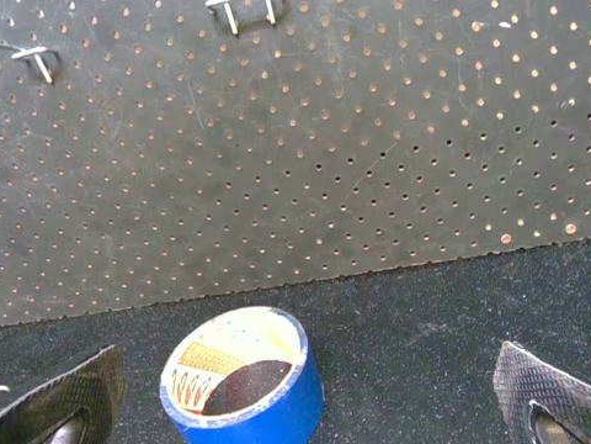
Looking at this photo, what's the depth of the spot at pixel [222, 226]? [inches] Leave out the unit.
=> 14.2
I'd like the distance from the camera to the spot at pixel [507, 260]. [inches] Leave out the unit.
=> 12.8
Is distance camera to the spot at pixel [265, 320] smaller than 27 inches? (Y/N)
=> Y
